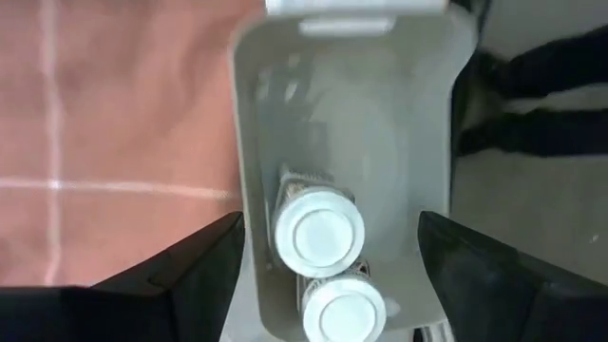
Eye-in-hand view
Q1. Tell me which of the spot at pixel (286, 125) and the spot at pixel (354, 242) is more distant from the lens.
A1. spot at pixel (286, 125)

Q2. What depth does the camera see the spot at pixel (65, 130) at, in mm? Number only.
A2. 228

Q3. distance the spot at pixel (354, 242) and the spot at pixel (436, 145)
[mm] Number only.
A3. 117

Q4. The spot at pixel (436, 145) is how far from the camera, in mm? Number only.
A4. 233

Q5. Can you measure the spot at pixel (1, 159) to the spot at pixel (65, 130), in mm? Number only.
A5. 51

